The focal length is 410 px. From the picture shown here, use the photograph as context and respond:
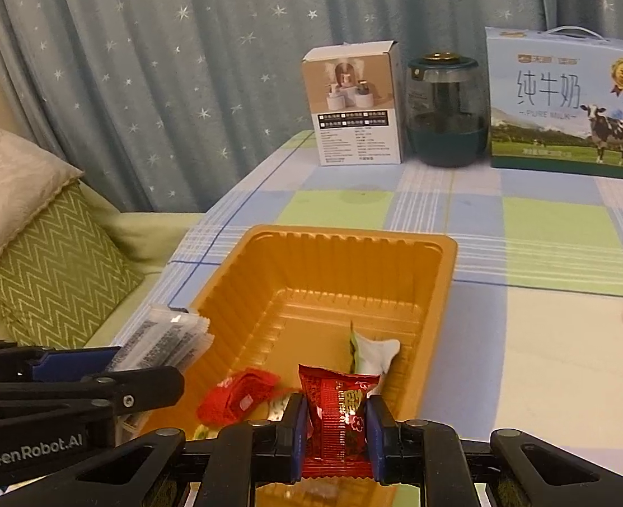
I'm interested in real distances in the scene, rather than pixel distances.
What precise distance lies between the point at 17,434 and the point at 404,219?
1.568ft

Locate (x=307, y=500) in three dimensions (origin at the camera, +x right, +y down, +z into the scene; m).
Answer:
(-0.005, 0.169, 0.254)

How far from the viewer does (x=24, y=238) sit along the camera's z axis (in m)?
0.895

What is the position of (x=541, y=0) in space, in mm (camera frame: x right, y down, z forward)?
(364, -435, 524)

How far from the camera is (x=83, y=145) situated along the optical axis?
118.5 cm

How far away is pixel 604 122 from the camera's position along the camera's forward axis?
1.543 ft

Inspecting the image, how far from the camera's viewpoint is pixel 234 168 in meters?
1.054

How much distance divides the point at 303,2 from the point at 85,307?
0.901 m

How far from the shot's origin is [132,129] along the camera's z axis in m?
1.096

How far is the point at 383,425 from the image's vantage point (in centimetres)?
10.2

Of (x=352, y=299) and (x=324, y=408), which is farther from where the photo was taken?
(x=352, y=299)

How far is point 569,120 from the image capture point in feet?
1.619

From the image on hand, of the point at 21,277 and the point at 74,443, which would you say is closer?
the point at 74,443

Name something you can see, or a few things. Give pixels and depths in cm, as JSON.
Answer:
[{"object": "red wrapper", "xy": [239, 394], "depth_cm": 32.5}, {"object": "green zigzag cushion", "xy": [52, 276], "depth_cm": 94.2}, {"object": "white packet", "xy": [376, 354], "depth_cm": 32.7}, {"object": "red snack packet", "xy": [340, 422], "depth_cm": 13.0}]

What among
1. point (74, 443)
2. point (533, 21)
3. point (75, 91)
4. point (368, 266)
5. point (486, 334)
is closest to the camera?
point (74, 443)

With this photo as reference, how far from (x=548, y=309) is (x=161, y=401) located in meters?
0.343

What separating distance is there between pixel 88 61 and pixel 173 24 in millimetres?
433

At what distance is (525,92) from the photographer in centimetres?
49.9
